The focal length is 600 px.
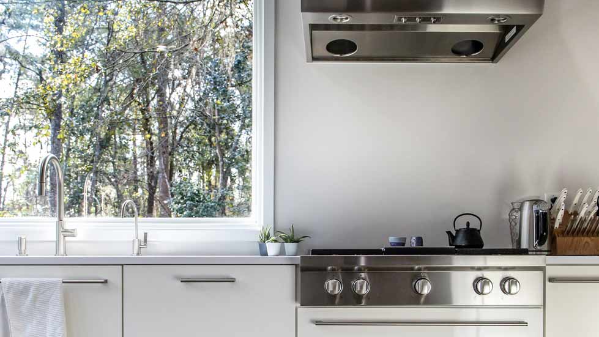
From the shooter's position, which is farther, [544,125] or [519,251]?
[544,125]

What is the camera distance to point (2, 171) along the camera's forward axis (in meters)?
2.59

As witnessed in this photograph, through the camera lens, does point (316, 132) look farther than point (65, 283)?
Yes

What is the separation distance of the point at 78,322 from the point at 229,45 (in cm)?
138

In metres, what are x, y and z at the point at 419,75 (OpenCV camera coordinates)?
(0.52, -0.40, 2.70)

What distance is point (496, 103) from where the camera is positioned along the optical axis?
107 inches

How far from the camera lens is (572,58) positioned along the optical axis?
276cm

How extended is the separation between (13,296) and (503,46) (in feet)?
6.90

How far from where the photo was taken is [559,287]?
213 cm

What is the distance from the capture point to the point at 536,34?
276 centimetres

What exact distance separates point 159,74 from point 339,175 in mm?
920

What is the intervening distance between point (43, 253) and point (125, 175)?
0.48 meters

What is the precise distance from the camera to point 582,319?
212cm

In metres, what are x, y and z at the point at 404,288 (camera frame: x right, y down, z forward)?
(0.35, 0.41, 2.05)

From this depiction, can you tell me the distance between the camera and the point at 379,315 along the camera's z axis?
206cm

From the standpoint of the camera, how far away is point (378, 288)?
2.04 meters

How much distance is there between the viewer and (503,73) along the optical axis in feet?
8.96

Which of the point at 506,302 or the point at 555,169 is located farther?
the point at 555,169

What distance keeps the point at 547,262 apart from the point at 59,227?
1836 millimetres

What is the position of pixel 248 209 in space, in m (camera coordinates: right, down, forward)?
(-0.23, 0.18, 2.68)

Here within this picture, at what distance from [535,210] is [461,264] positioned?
0.55 m
